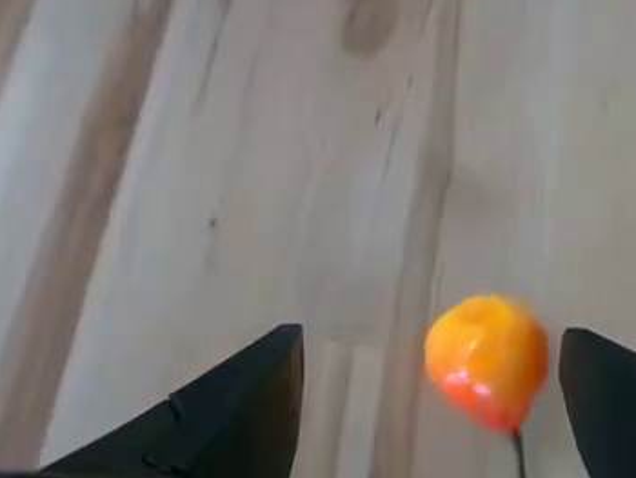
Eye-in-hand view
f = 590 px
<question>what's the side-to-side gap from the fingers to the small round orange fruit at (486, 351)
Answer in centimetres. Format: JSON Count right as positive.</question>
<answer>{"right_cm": 1.6}</answer>
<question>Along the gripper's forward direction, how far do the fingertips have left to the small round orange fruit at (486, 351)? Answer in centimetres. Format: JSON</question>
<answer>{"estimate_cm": 3.1}</answer>
